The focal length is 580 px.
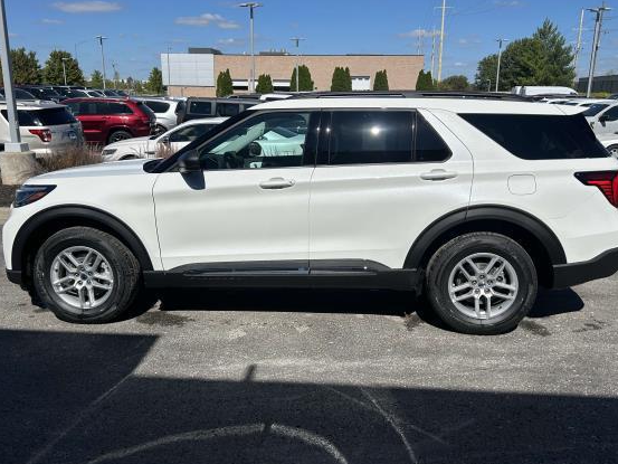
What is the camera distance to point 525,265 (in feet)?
14.5

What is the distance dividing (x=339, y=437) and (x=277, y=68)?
77605 millimetres

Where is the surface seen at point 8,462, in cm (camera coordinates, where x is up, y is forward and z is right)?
(-116, 292, -152)

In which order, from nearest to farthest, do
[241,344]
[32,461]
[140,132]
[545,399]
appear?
[32,461]
[545,399]
[241,344]
[140,132]

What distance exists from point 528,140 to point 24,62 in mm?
71183

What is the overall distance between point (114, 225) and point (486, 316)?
9.93 ft

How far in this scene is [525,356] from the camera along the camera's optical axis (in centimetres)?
416

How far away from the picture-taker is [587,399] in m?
3.52

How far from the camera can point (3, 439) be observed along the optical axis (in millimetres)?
3126

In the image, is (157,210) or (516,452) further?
(157,210)

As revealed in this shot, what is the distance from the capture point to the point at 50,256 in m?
4.69

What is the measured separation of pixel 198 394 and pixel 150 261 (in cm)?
139

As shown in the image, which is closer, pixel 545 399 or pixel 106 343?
pixel 545 399

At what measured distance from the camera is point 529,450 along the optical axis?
3022 mm

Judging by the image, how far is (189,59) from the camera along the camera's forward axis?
7814 centimetres

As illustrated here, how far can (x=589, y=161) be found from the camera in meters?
4.36

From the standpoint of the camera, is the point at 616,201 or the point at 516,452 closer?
the point at 516,452

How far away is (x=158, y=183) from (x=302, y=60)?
75.9 meters

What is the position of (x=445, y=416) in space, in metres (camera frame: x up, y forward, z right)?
(-1.07, 3.35, 0.79)

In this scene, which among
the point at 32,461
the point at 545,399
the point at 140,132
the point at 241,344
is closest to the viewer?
the point at 32,461

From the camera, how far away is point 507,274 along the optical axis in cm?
449

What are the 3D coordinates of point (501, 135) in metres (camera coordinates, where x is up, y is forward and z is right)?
(0.75, 4.44, 1.49)

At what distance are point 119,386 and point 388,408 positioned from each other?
173 cm
